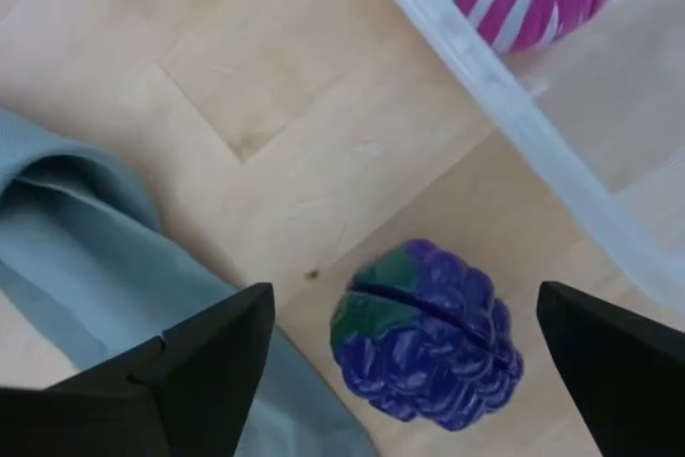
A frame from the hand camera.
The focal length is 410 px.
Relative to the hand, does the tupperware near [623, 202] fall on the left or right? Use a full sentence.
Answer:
To reach the tupperware near [623, 202], the hand has to go right.
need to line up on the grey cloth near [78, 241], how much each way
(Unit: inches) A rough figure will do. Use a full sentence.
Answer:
Depth aside, aligning with the grey cloth near [78, 241] needs a move of 4 inches to the left and 0 inches up.
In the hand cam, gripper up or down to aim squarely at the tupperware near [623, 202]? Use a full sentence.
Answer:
In the gripper's camera frame, the direction toward the tupperware near [623, 202] is up.
